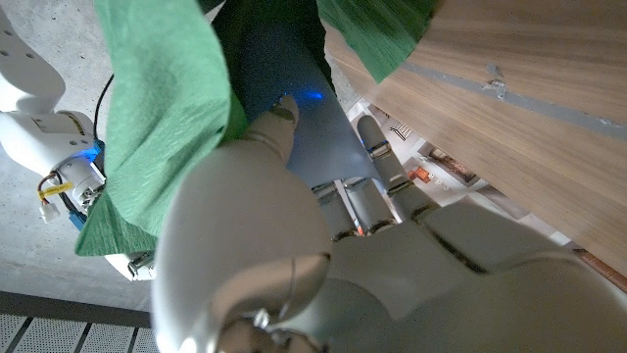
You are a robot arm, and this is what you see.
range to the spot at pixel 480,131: 322 mm
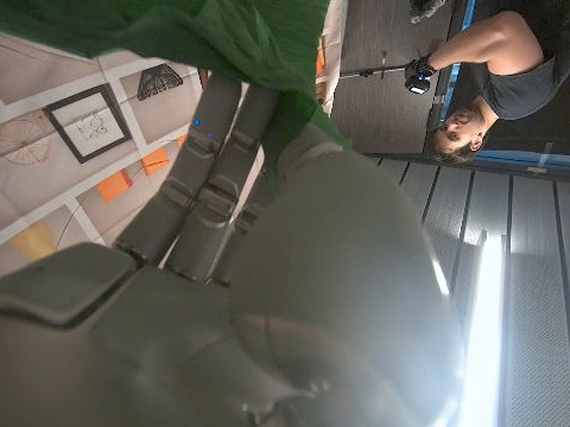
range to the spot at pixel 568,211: 1584 mm
